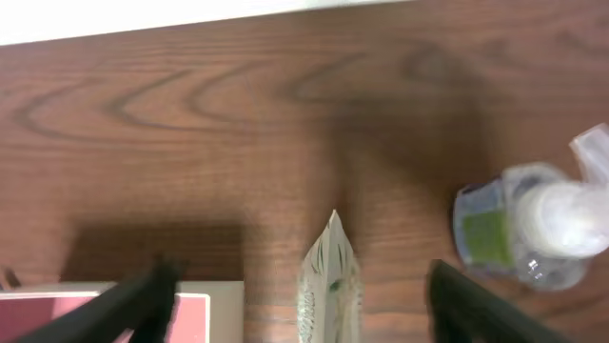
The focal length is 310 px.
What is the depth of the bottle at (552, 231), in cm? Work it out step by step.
Actual span ≈ 7.6 cm
Endpoints: (522, 165), (576, 282)
Span in the image = √((576 − 522)² + (282 − 165)²) = 129 px
Depth = focal length × actual span ÷ span in the image = 310 × 7.6 ÷ 129 = 18.3 cm
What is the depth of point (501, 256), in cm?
20.2
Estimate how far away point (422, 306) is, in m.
0.275
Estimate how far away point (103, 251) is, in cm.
30.9
